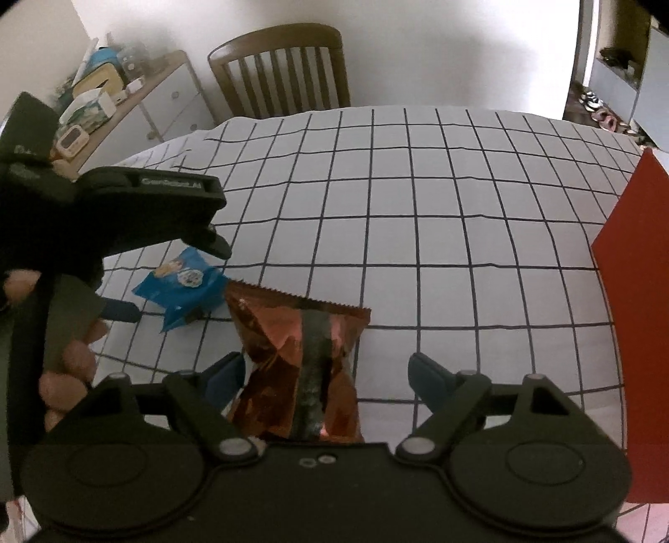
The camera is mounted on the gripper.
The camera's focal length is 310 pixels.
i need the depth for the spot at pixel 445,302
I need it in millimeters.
about 194 millimeters
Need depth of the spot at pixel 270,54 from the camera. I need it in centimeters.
about 74.3 centimeters
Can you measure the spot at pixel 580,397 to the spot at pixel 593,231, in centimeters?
about 14.7 centimeters
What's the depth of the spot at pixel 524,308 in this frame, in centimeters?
about 17.9 centimeters
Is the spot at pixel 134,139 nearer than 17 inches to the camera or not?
no
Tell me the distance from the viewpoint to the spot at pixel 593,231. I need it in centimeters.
about 19.4 centimeters
